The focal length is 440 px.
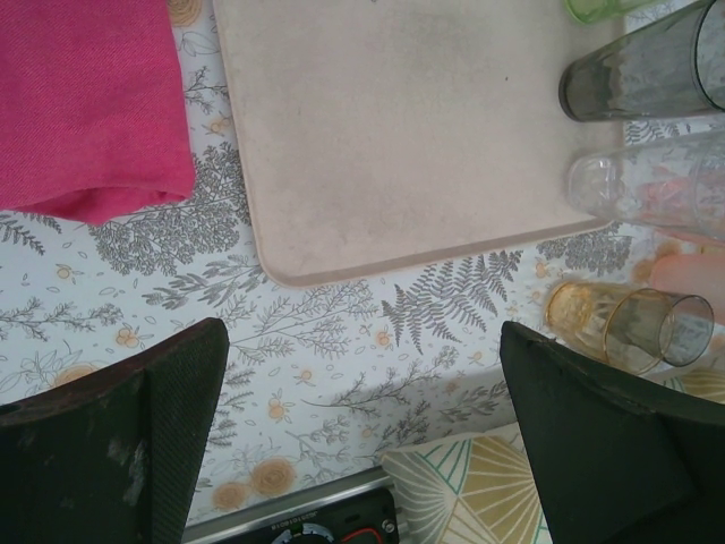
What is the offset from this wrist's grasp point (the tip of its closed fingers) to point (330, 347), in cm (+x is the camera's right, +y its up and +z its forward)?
(-2.7, -4.9, 25.7)

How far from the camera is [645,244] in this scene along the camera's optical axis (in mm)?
499

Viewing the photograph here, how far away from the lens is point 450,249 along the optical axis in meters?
0.42

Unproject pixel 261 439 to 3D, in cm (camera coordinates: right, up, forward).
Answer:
(-8.8, -15.1, 40.2)

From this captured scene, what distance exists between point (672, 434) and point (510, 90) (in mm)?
407

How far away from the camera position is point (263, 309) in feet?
1.25

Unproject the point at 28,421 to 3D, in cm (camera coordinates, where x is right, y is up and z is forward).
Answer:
(-4.7, -2.1, 6.2)

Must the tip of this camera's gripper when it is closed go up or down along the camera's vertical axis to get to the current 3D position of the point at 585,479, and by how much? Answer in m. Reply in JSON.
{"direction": "down", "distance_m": 0.025}

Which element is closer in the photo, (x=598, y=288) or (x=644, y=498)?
(x=644, y=498)

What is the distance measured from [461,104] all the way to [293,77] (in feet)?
0.50

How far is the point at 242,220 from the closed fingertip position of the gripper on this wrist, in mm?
242

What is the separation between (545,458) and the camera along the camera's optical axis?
0.11 meters

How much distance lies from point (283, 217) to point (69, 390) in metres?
0.29

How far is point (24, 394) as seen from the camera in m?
0.34

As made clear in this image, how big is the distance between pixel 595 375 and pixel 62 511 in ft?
0.33

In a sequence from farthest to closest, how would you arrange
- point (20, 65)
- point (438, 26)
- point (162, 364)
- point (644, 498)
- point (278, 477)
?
point (278, 477) > point (438, 26) > point (20, 65) > point (162, 364) > point (644, 498)

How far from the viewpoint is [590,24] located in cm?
42.3

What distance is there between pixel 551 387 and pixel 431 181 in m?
0.32

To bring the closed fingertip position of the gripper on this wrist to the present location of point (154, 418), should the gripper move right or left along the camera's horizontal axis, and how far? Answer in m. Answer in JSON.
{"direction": "left", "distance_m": 0.046}

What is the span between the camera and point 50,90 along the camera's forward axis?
0.27 metres

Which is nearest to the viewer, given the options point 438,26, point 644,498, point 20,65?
point 644,498

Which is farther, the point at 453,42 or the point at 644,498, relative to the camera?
the point at 453,42

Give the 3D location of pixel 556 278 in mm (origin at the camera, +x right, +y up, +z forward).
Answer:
(211, -6, 470)

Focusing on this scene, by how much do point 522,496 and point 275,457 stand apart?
0.22 metres

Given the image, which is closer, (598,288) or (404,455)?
(404,455)

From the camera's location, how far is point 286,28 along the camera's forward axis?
344mm

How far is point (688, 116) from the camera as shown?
1.098 ft
